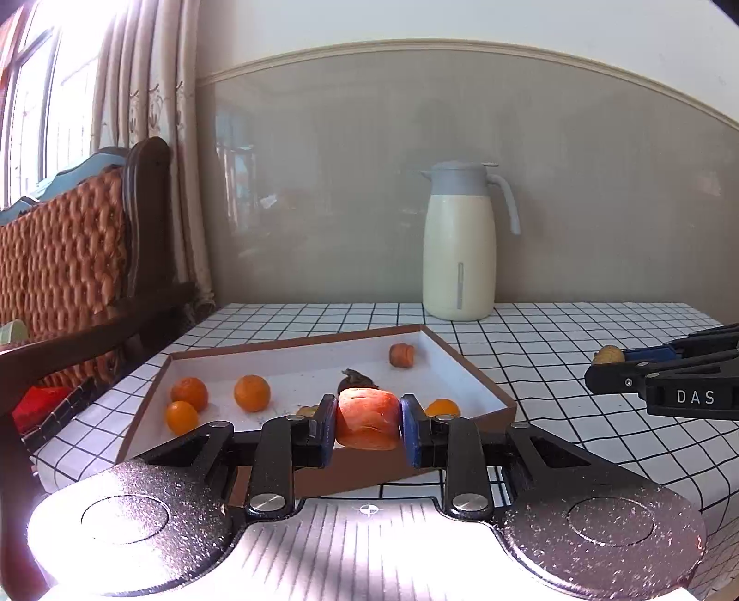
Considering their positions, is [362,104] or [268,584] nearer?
[268,584]

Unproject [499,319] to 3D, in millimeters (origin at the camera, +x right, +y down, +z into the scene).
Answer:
(234, 1, 590)

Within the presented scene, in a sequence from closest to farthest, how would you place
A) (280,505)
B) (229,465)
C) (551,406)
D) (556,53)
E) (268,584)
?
(268,584) → (280,505) → (229,465) → (551,406) → (556,53)

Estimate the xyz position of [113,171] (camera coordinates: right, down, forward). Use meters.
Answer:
(-0.556, -0.319, 0.546)

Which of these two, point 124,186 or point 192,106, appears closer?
point 124,186

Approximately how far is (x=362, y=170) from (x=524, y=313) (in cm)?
42.7

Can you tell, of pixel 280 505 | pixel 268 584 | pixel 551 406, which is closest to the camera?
pixel 268 584

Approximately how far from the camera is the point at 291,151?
0.659 m

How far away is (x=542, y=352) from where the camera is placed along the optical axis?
45.6 centimetres

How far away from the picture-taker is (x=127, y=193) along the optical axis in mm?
539

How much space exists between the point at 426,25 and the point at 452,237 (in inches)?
19.78

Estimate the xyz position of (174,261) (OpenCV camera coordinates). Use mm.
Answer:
(-445, -131, 692)

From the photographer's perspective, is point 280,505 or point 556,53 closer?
point 280,505

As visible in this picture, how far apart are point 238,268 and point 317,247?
200 millimetres

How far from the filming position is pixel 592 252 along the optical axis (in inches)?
25.37

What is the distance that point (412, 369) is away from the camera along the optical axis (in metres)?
0.430

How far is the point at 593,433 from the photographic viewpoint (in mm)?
277

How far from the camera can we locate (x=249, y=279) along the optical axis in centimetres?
75.8

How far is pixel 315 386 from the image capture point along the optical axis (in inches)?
15.61

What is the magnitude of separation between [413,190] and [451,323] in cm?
28.1

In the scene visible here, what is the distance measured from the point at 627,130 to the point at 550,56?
24.4 cm

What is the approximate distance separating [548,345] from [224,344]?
1.678 ft

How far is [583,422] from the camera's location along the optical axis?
297mm
